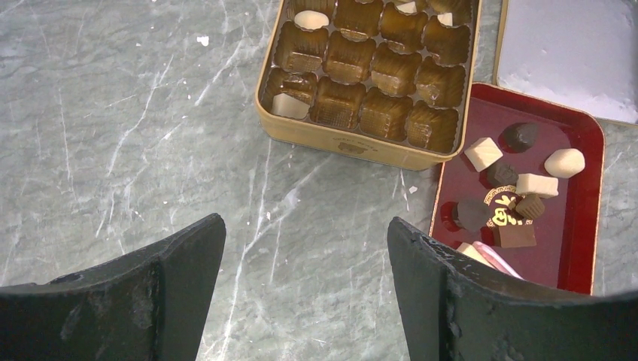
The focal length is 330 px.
the depth at the gold tin @ [353, 143], in centimetres? Just the number.

28.5

ok so the spot at [195, 335] and the spot at [363, 277], which one is further away from the camera in this shot

spot at [363, 277]

How far away does the spot at [336, 320] sit from the point where this was shot, in centimetres? Just the number.

29.9

Does the spot at [138, 247] appear deeper in the image than the spot at [408, 232]? Reply YES or NO.

YES.

Is the camera more than 39 cm away from the spot at [500, 241]? Reply YES or NO.

NO.

depth of the spot at [34, 32]
I need it in centimetres. Just the number.

31.2

